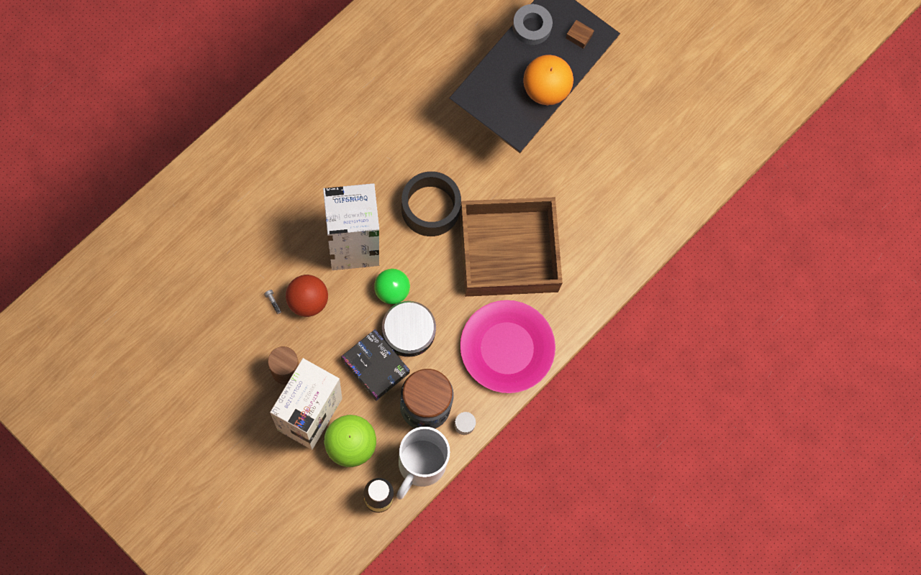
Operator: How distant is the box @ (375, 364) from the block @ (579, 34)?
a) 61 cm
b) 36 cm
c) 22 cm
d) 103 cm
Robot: a) 61 cm
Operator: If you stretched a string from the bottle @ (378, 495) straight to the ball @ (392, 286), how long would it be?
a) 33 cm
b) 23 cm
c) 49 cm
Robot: a) 33 cm
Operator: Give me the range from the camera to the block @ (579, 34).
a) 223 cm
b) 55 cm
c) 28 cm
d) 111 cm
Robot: a) 223 cm
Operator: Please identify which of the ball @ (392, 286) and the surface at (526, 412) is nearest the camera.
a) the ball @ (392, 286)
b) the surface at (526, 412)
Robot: a) the ball @ (392, 286)
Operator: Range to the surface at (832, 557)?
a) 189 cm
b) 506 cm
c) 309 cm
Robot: c) 309 cm
